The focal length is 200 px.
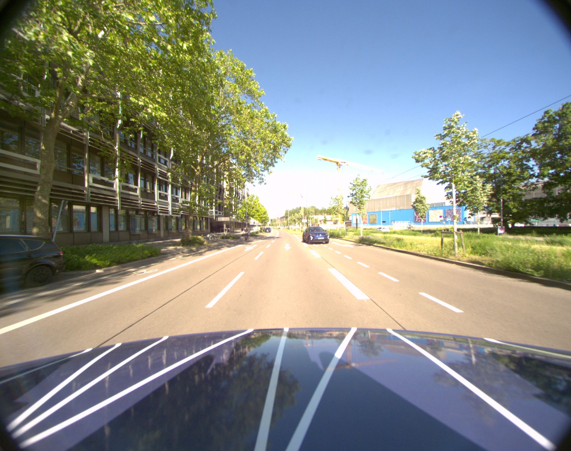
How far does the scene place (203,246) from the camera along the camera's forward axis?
1878 centimetres

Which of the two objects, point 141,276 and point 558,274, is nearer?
point 558,274

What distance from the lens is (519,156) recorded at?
30563mm

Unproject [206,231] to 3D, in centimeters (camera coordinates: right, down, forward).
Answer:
(-1492, 63, 3738)

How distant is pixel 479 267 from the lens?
673cm

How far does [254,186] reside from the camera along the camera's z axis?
19.0 metres

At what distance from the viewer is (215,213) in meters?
46.3

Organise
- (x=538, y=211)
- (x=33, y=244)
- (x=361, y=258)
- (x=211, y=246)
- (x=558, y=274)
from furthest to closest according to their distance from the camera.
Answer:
(x=538, y=211) > (x=211, y=246) > (x=361, y=258) > (x=33, y=244) > (x=558, y=274)

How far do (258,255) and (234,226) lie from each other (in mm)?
47477

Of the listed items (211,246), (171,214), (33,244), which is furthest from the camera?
(171,214)

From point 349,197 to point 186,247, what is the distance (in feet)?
50.8

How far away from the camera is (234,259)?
433 inches

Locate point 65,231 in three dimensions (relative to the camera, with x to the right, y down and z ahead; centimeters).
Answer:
(-1506, 29, 1365)

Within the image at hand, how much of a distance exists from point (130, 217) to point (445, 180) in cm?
2410

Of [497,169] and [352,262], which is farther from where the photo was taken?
[497,169]

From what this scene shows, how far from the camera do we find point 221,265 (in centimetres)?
916

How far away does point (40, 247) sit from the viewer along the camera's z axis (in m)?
6.11

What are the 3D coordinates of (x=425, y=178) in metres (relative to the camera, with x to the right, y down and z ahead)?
(6.48, -2.29, 9.35)

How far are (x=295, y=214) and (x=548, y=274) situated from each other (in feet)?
198

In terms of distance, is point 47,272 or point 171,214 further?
point 171,214

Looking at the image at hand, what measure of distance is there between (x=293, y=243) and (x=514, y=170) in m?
32.4

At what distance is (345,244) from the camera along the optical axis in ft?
54.6

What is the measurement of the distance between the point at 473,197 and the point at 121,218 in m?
34.9
